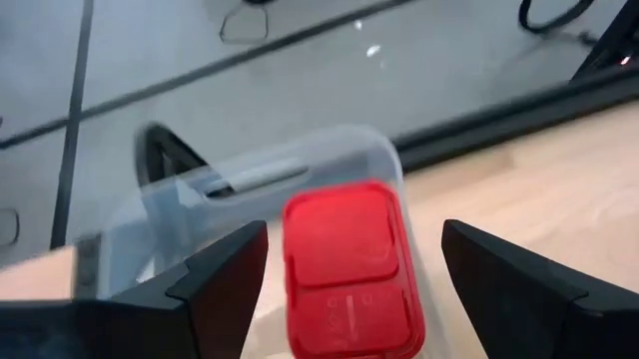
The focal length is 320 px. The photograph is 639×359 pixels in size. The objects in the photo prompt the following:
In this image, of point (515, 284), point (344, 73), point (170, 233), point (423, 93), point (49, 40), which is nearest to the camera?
point (515, 284)

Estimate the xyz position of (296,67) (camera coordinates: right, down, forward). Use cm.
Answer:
(-11.4, -50.2, 140.5)

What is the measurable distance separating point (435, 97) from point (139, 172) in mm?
1167

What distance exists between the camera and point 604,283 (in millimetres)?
64

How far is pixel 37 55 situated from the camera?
1.88 meters

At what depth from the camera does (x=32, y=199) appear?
4.656ft

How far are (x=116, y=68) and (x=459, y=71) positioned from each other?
1.67m

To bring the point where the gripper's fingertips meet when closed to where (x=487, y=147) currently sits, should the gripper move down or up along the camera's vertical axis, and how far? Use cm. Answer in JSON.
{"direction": "up", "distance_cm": 4.3}

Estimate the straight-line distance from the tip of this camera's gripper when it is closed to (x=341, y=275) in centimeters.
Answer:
1.7

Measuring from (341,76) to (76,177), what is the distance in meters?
1.24

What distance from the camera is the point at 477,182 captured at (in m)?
0.20

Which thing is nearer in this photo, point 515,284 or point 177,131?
point 515,284

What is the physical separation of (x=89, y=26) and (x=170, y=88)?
89.0cm

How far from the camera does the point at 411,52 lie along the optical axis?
1.30 meters

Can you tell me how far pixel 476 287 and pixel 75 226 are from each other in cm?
161.6

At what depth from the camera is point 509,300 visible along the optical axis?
0.240ft

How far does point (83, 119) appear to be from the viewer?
1.57 m

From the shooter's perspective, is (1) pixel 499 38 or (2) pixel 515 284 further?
(1) pixel 499 38

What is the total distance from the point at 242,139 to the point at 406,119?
64.8 centimetres

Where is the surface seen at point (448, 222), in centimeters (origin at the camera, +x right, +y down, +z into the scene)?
(4.1, 1.3, 10.4)

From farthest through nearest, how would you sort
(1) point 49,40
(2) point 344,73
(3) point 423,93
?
1. (1) point 49,40
2. (2) point 344,73
3. (3) point 423,93

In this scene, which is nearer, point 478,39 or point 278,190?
point 278,190

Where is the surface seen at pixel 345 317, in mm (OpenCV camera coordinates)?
(8, 47, 113)

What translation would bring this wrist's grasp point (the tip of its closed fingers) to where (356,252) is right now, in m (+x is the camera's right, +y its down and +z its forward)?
(0.003, 0.007, 0.011)

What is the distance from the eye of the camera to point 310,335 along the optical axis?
112mm

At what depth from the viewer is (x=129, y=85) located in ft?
5.24

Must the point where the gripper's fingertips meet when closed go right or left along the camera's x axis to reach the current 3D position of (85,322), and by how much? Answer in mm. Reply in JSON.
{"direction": "left", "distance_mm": 37}
